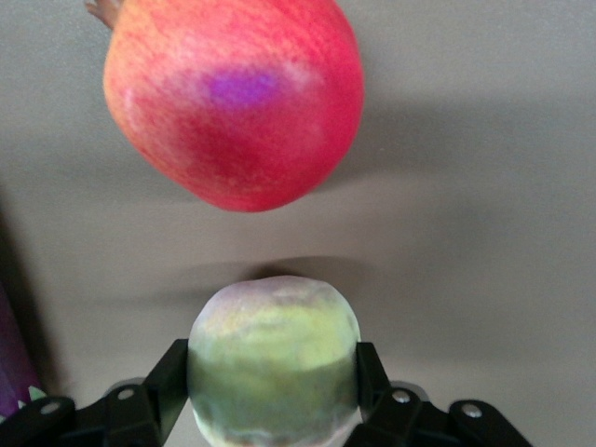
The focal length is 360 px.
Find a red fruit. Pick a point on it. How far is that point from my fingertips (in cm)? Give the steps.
Where the fingertips would meet: at (276, 356), depth: about 16.4 cm
Red fruit: at (237, 95), depth: about 8.4 cm
Forward = object depth - fingertip depth = 8.4 - 16.4 = -8.0 cm
Right of the fingertips: about -0.4 cm
Down from the fingertips: about -9.0 cm
Distance = sqrt(forward^2 + right^2 + down^2) = sqrt((-8.0)^2 + (-0.4)^2 + (-9.0)^2) = 12.0 cm
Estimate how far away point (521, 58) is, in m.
0.146
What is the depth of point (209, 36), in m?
0.079
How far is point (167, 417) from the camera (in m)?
0.124
